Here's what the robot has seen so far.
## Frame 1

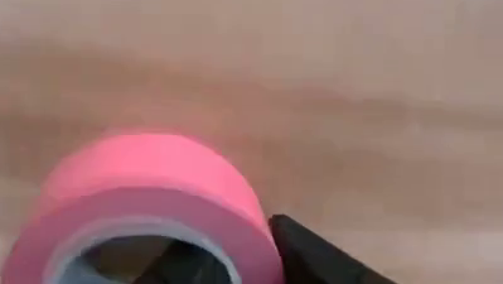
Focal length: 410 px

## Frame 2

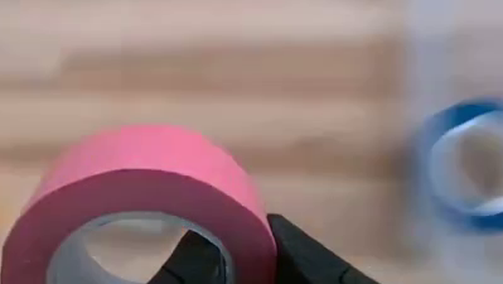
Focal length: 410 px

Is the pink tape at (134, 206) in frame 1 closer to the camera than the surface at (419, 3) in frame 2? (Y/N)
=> Y.
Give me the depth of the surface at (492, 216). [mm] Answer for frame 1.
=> 130 millimeters.
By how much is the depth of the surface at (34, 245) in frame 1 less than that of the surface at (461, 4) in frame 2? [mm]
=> 165 millimeters.
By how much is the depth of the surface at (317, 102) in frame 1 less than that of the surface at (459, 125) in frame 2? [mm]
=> 92 millimeters.
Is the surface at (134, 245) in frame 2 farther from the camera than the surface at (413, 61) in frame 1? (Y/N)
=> Y.
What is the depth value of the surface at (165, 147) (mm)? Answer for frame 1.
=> 90 millimeters.
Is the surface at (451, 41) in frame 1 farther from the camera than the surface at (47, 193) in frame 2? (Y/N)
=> Y.
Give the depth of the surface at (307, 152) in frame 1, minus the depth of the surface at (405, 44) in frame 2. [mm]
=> -128 millimeters.
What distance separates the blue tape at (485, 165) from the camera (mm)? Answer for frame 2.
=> 225 millimeters.
